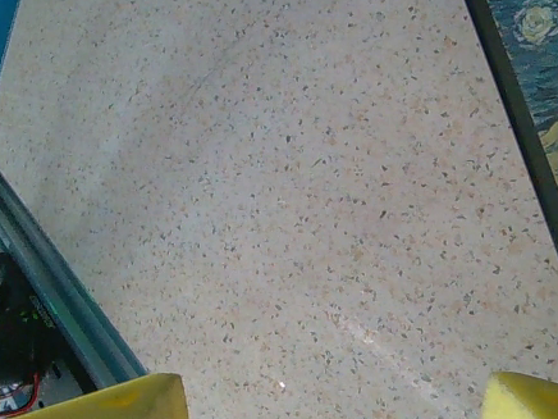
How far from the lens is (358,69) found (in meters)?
0.250

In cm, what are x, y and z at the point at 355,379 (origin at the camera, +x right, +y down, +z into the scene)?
(3.8, 8.4, 24.4)

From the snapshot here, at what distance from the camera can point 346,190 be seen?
0.827 ft

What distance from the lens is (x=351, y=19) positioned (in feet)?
0.832

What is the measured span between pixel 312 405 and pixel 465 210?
0.130 meters

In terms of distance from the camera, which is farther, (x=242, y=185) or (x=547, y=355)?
(x=242, y=185)

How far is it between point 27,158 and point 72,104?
0.297 ft

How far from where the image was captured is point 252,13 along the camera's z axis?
301 mm

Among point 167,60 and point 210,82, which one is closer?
point 210,82

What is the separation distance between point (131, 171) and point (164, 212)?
5.1cm

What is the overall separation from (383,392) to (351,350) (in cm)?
2.5

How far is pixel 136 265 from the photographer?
14.51 inches

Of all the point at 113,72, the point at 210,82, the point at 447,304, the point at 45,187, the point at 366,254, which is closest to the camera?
the point at 447,304

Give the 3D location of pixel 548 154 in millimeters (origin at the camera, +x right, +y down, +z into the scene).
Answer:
(63, -13, 112)

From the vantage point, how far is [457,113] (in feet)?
0.704

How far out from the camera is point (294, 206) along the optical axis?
27.4cm

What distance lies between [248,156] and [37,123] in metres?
0.277

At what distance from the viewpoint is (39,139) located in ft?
1.567

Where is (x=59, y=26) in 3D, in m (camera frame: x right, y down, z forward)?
(-0.194, -0.162, 0.462)

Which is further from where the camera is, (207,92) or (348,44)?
(207,92)

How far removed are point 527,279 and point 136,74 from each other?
0.999ft

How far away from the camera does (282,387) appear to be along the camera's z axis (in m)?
0.275

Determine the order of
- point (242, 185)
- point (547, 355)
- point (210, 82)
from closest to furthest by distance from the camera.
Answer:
1. point (547, 355)
2. point (242, 185)
3. point (210, 82)
